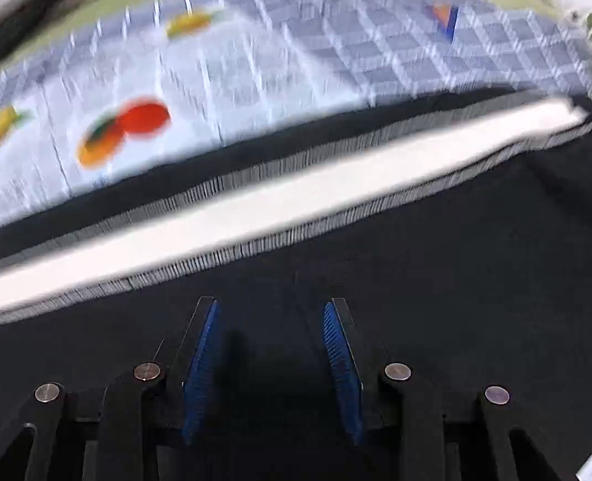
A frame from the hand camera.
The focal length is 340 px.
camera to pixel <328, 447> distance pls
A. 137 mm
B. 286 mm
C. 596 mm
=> A
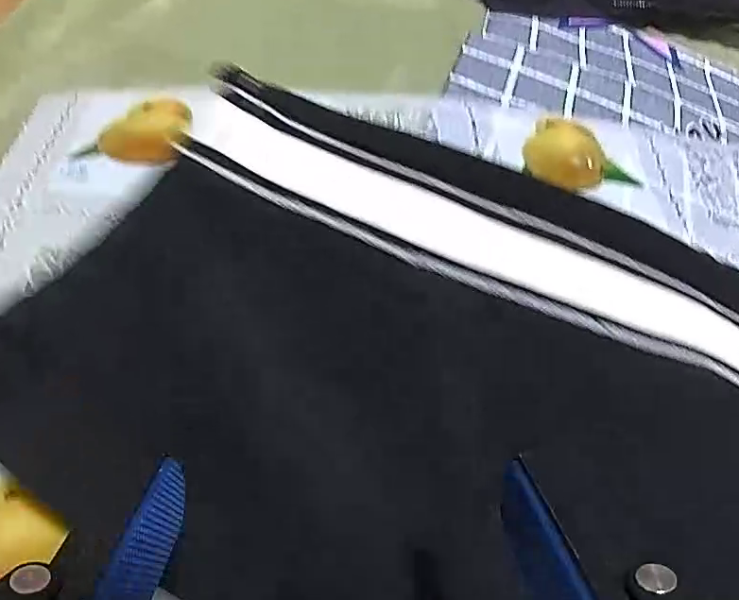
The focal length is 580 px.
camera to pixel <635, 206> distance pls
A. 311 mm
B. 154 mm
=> A
